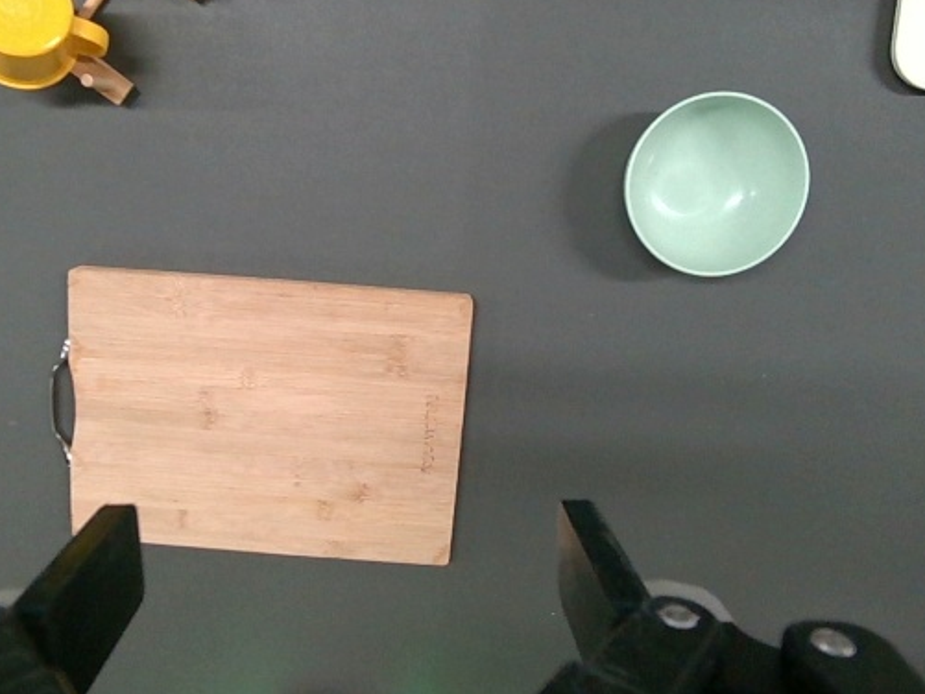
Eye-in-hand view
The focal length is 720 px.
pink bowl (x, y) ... not in this picture
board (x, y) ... (264, 414)
